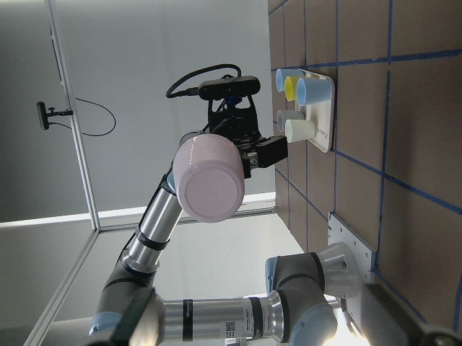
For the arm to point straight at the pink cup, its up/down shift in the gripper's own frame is 0.05 m up.
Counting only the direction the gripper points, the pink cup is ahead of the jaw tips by 0.17 m.
